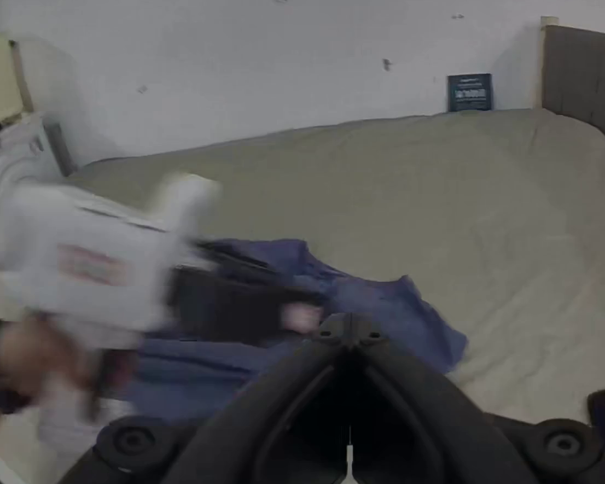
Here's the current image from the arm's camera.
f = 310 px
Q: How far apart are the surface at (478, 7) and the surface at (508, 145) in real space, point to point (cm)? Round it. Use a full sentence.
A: The surface at (508, 145) lies at a distance from the surface at (478, 7) of about 56 cm.
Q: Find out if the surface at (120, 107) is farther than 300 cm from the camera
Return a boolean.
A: False
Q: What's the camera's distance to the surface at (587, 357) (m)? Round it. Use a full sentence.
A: From where the picture was taken, the surface at (587, 357) is about 0.25 m away.
